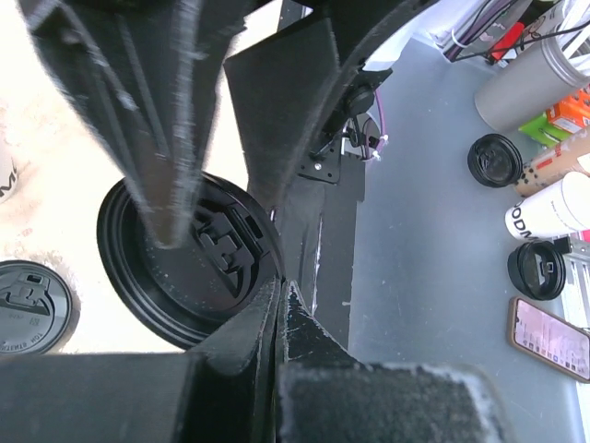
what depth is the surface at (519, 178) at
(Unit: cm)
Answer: 61.8
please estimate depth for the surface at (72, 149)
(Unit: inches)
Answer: 15.4
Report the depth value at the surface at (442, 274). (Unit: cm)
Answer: 51.6
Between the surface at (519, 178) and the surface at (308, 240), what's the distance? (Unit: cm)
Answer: 41.5
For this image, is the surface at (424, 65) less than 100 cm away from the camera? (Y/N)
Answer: Y.
